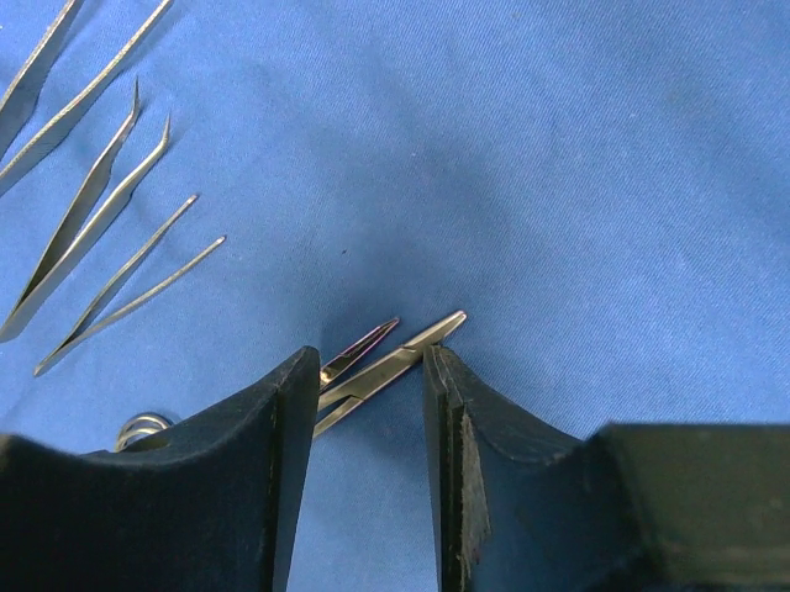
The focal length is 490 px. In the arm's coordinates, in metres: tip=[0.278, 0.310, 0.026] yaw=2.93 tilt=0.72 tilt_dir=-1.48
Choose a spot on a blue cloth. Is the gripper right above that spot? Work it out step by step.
Blue cloth: at (563, 172)
Where the gripper would land: (371, 352)
Error right in the picture ≈ 0.053 m
Error up in the picture ≈ 0.054 m
Picture right, in the arm's axes = (cos(yaw), sin(yaw)) = (cos(2.93), sin(2.93)) = (-0.978, 0.210)
Picture up, in the arm's axes = (-sin(yaw), cos(yaw)) = (-0.210, -0.978)
Move = error right * picture right + error up * picture up = 0.053 * (-0.978, 0.210) + 0.054 * (-0.210, -0.978) = (-0.063, -0.042) m
Target = tip + move = (0.278, 0.310) + (-0.063, -0.042) = (0.215, 0.268) m
Length of the move = sqrt((-0.063)^2 + (-0.042)^2) = 0.076 m
Lined up (within 0.02 m)? 0.076 >= 0.02, so no
